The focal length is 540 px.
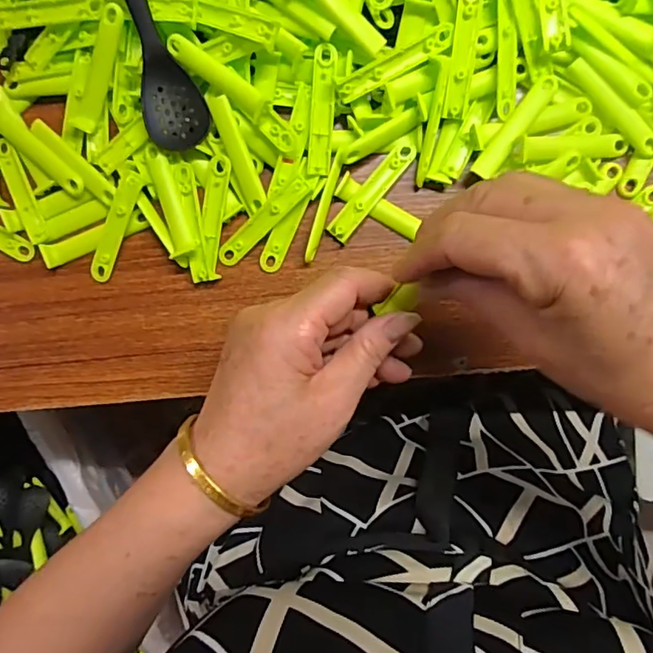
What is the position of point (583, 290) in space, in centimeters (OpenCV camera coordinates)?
(8.9, -1.3, 19.1)

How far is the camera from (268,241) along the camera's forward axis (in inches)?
13.73

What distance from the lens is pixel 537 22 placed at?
31.8 centimetres

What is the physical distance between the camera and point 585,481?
0.47 meters

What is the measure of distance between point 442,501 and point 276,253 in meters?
0.20

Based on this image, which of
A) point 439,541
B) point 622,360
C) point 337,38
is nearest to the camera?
point 622,360

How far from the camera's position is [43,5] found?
1.056 ft

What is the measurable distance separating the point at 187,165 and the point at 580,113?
249 mm

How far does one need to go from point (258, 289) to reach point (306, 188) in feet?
0.24

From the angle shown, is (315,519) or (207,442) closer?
(207,442)

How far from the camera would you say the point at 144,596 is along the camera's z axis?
27.4cm

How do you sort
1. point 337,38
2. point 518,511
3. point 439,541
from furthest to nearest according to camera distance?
point 518,511
point 439,541
point 337,38

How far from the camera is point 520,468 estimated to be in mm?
433

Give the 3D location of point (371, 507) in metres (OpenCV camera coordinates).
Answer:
(0.031, 0.127, 0.388)

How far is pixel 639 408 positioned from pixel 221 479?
0.18 meters

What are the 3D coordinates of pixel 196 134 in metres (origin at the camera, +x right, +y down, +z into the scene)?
(-0.084, -0.123, 0.337)

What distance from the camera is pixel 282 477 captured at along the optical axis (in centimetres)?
26.0

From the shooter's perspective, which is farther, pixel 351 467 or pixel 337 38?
pixel 351 467

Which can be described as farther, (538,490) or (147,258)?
(538,490)

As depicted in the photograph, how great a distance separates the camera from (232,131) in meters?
0.33

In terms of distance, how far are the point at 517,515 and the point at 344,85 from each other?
1.018 ft

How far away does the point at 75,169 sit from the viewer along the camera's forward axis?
34.3 centimetres

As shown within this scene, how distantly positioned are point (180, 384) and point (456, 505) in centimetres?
20.5
